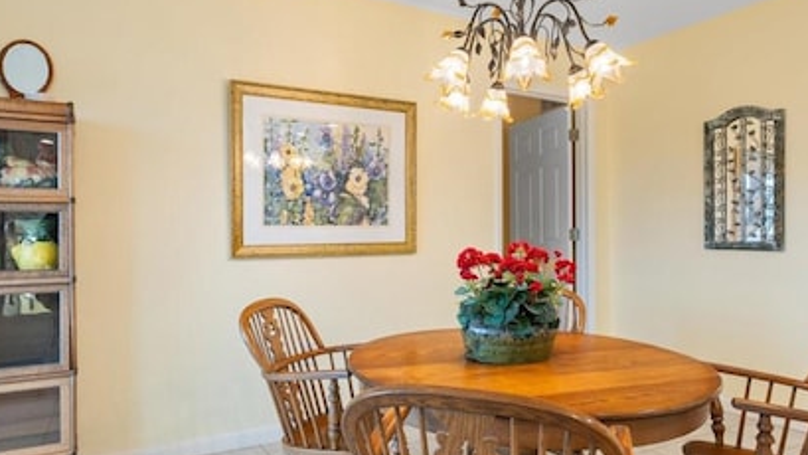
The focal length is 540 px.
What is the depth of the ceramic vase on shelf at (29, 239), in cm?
232.2
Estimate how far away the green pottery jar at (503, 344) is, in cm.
178.5
